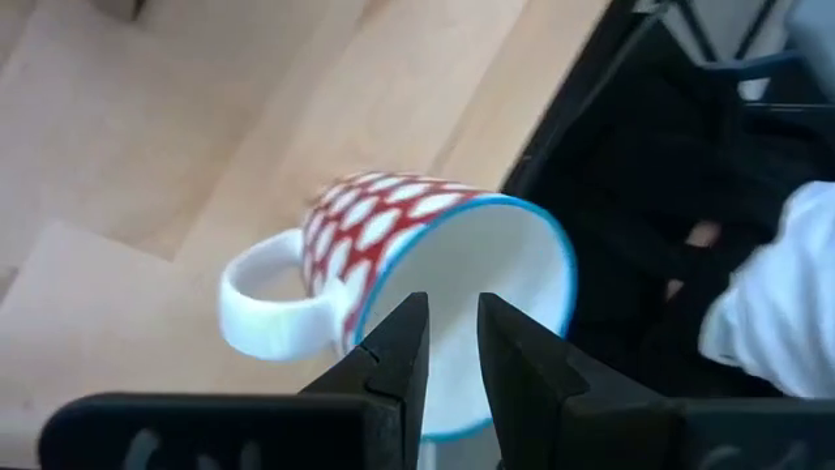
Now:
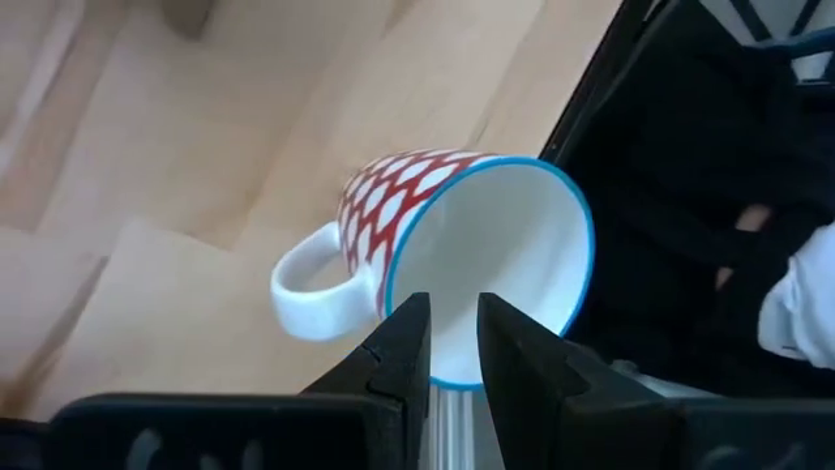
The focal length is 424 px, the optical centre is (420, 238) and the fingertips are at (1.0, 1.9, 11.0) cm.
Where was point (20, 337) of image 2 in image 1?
out of view
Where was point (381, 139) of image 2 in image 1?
[348, 147]
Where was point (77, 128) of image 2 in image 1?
out of view
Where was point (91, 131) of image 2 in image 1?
[2, 123]
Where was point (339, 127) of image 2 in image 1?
[302, 131]
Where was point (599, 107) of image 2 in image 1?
[571, 123]
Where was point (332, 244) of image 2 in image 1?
[291, 252]
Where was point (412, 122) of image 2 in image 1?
[381, 129]
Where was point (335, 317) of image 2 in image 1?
[293, 337]
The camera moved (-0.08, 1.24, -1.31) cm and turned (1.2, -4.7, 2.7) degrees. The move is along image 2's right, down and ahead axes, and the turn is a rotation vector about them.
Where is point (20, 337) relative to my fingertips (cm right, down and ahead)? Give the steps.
In image 1: out of view, so can't triangulate
Depth by eye ≈ 18.0 cm
Right of the camera ≈ -17.2 cm
Down from the camera ≈ 4.2 cm
From the fingertips = (right, down, depth) - fingertips = (-17.2, 4.2, 18.0) - (1.0, 1.9, 11.0) = (-18.2, 2.3, 7.0) cm
Between the fingers? no
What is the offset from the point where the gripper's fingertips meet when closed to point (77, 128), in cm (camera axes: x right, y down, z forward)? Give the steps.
In image 1: out of view, so can't triangulate
Depth by eye ≈ 16.9 cm
Right of the camera ≈ -13.9 cm
Down from the camera ≈ -4.5 cm
From the fingertips = (right, down, depth) - fingertips = (-13.9, -4.5, 16.9) - (1.0, 1.9, 11.0) = (-14.9, -6.4, 5.9) cm
Between the fingers? no
